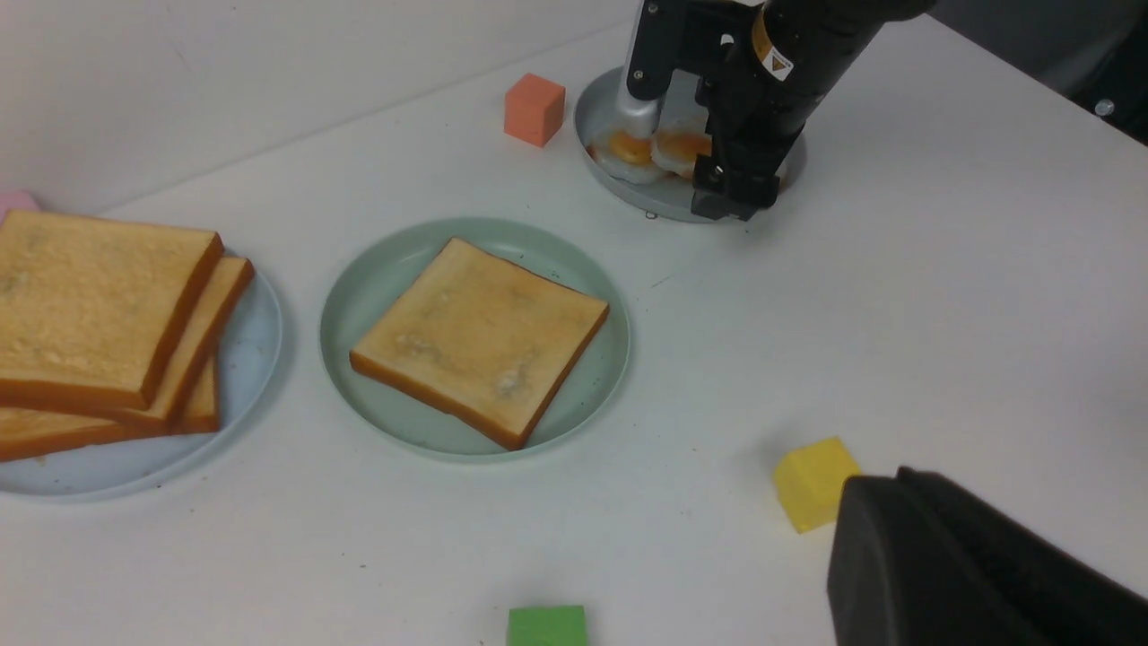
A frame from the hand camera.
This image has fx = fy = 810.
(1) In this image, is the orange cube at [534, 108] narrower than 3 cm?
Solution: No
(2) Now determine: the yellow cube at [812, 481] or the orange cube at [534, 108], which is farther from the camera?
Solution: The orange cube
